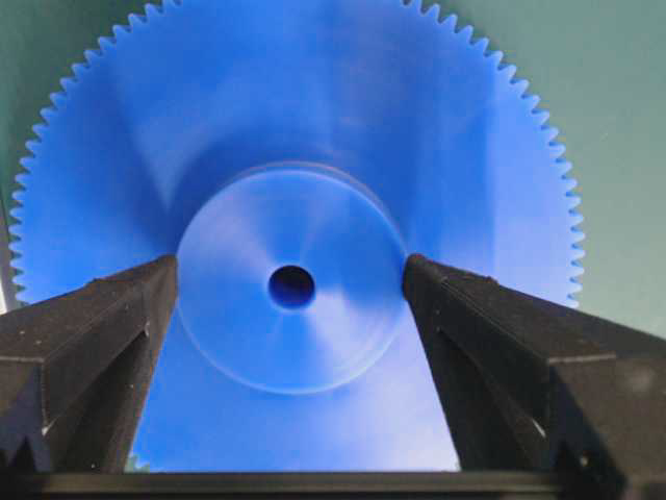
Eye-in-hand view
closest between point (63, 313) and the large gear near (312, 135): point (63, 313)
